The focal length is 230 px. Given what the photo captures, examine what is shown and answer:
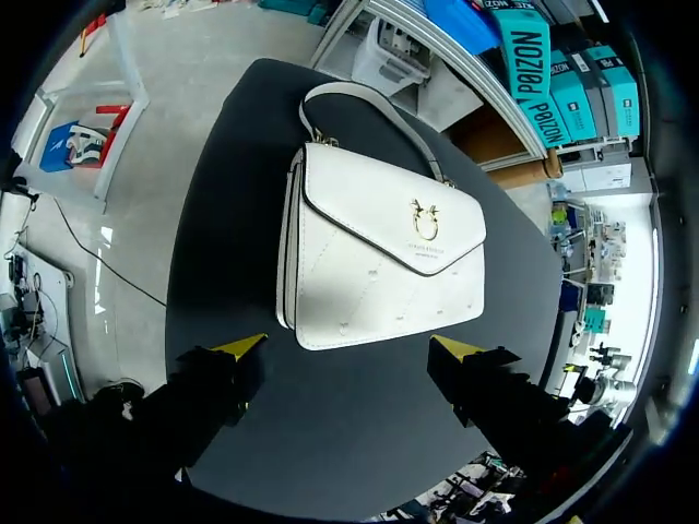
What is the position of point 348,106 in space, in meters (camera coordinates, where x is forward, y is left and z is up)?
(0.202, 0.000, 0.158)

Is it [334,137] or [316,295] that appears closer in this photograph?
[316,295]

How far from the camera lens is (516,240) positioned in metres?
0.38

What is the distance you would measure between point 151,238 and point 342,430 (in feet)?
3.00

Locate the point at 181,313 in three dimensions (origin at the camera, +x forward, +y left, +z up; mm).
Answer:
(138, 126, -41)

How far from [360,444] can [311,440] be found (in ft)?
0.23

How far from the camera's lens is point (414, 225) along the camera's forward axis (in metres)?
0.16

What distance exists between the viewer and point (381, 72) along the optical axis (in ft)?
2.57

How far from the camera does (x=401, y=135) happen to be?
233 mm

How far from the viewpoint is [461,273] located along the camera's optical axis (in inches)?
7.59

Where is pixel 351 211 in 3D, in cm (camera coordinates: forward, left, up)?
(13.9, -0.1, 2.9)

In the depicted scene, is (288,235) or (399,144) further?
(399,144)

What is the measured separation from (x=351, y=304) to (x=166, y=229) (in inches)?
35.25

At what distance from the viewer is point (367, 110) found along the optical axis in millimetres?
212

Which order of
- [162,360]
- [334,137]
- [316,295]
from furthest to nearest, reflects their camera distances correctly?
[162,360], [334,137], [316,295]

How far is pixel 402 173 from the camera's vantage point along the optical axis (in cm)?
16.5

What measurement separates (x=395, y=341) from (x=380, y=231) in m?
0.14

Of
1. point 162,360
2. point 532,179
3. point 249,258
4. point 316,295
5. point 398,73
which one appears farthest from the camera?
point 532,179

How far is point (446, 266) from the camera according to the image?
17.6 cm

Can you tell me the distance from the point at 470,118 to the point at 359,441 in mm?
1725

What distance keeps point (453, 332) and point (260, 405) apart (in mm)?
248

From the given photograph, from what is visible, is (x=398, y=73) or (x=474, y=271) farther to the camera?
(x=398, y=73)

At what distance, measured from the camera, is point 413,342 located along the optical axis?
0.24 m
